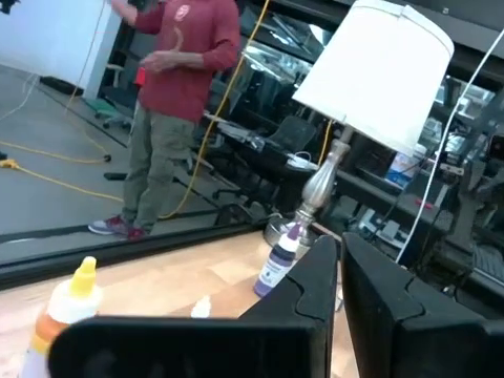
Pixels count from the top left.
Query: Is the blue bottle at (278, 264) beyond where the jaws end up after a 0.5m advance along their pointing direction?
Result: nope
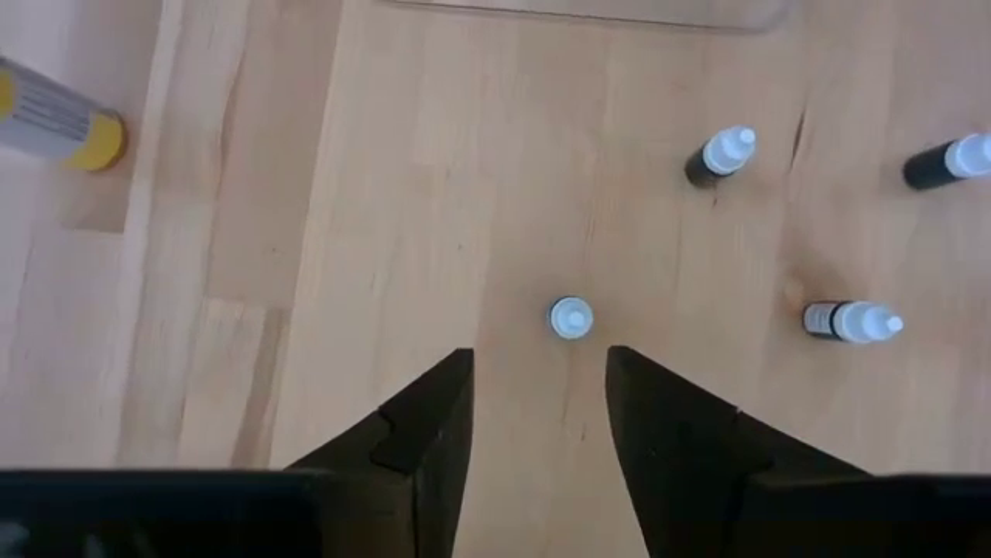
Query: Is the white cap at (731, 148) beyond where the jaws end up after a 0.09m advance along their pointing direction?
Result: yep
